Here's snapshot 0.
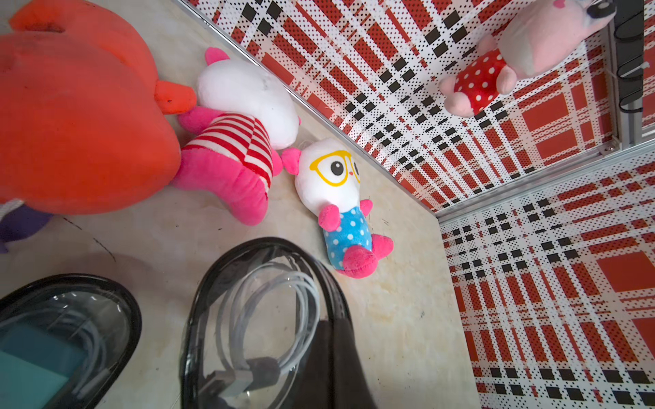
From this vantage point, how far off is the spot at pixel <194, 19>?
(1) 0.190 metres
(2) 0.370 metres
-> (2)
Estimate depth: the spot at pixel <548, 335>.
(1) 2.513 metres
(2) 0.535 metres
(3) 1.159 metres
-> (2)
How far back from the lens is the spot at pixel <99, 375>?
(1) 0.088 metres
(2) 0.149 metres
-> (2)
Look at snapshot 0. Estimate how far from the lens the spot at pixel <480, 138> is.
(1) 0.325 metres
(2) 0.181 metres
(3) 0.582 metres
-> (3)
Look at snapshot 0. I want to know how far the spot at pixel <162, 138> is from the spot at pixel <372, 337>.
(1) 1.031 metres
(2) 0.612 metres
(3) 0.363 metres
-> (3)
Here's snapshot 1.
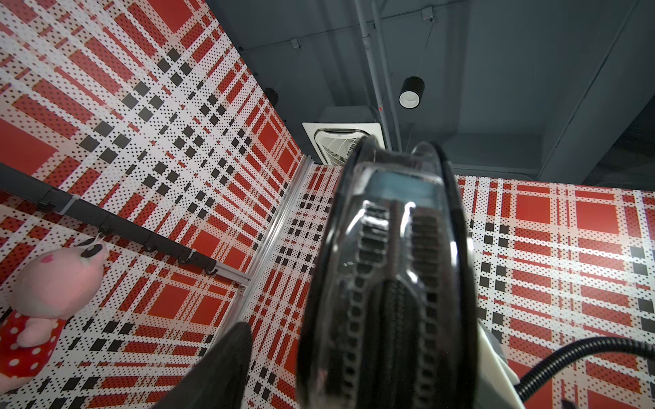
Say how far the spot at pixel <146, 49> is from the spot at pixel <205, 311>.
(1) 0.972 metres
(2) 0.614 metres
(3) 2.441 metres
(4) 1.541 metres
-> (2)
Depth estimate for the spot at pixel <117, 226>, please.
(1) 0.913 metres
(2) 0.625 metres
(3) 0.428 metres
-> (3)
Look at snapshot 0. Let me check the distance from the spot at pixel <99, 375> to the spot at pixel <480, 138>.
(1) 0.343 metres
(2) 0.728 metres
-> (2)
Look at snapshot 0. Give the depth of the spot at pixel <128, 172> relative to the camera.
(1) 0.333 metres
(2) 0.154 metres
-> (2)
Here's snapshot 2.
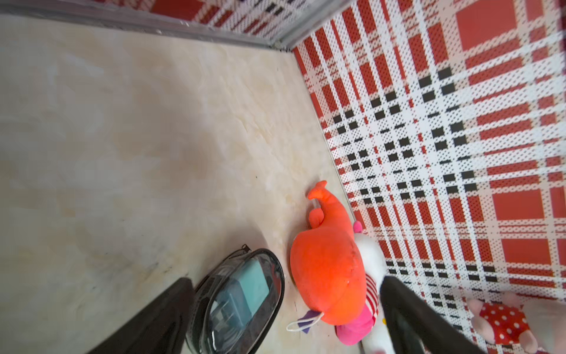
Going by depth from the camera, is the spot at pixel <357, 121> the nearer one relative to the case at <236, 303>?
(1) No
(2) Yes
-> (1)
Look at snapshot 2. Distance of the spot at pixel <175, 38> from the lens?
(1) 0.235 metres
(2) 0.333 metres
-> (1)
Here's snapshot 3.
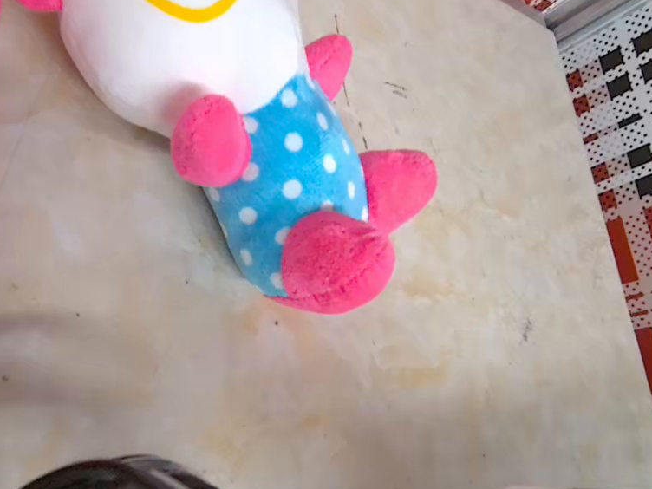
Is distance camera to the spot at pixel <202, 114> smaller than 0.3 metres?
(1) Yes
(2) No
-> (1)
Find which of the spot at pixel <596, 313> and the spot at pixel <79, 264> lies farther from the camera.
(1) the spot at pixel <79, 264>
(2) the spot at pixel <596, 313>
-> (2)
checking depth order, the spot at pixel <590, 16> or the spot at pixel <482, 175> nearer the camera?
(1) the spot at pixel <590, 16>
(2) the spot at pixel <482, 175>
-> (2)
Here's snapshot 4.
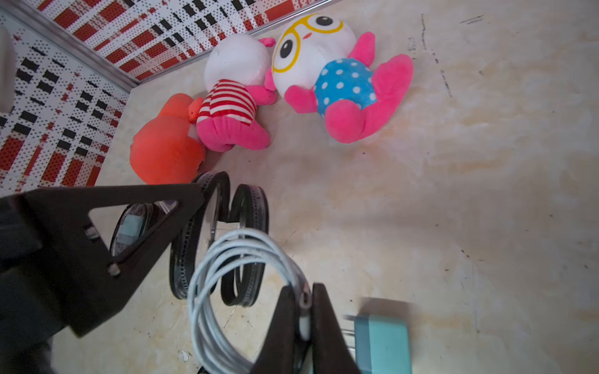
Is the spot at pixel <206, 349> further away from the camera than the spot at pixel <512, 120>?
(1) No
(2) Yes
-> (1)
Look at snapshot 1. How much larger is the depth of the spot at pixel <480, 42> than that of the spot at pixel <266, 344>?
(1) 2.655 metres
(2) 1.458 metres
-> (2)
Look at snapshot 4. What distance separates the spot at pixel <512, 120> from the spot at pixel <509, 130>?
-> 0.012 metres.
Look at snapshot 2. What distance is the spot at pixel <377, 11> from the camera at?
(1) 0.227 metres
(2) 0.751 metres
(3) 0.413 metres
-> (3)
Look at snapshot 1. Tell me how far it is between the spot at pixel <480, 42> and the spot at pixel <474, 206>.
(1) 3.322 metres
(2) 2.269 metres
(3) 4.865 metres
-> (2)
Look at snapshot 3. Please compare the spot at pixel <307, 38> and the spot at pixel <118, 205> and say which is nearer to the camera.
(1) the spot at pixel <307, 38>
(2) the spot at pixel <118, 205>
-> (2)
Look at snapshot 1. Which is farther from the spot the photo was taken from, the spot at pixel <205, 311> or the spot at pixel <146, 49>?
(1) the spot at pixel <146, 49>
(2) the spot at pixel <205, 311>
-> (2)
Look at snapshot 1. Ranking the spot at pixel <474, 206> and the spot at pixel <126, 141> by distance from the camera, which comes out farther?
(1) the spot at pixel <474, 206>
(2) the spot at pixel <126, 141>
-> (1)
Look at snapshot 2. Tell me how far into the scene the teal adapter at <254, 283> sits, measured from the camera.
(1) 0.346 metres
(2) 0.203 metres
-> (2)
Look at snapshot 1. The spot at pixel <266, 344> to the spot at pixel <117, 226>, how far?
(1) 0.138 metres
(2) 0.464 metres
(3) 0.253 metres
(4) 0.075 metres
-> (2)
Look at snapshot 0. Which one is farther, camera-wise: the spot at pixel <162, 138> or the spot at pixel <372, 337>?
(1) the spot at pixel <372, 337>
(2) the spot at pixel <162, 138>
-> (1)
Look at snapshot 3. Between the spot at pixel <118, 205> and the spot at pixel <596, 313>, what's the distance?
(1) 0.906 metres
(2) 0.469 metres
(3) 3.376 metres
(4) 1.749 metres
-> (2)
